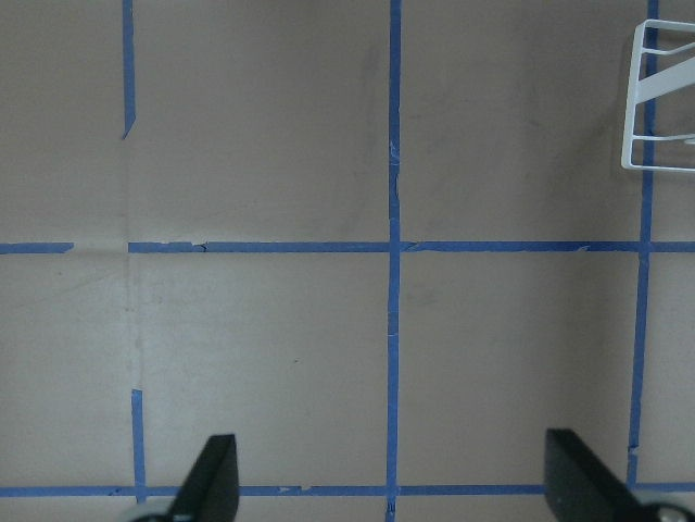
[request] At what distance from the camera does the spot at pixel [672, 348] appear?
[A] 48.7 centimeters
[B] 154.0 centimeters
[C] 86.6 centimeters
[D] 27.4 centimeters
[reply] A
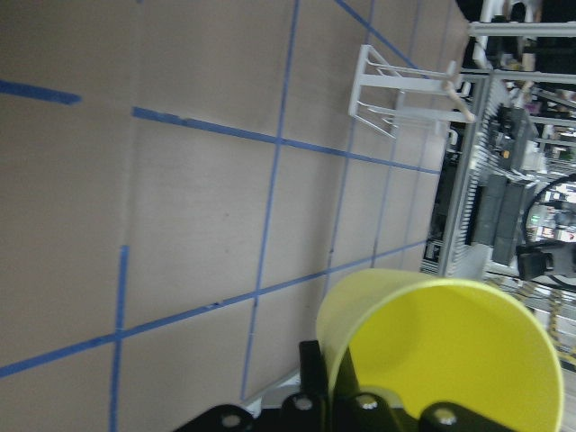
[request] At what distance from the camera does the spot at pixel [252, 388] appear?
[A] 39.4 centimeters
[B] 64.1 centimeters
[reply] B
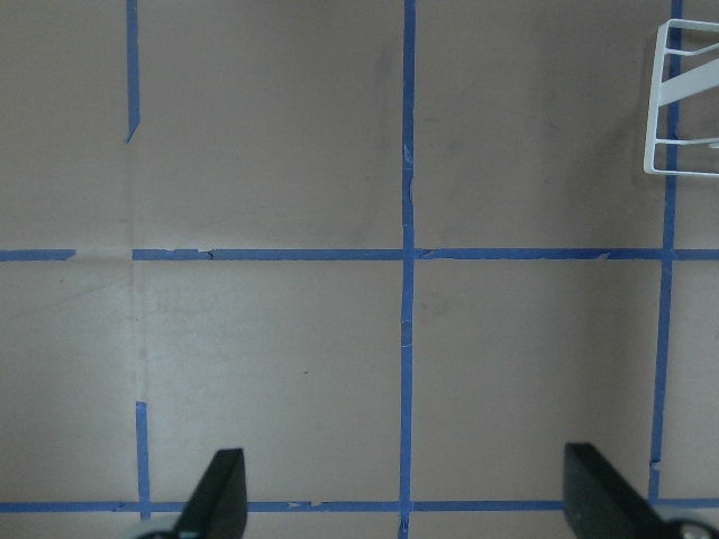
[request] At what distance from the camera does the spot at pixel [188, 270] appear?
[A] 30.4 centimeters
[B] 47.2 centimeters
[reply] B
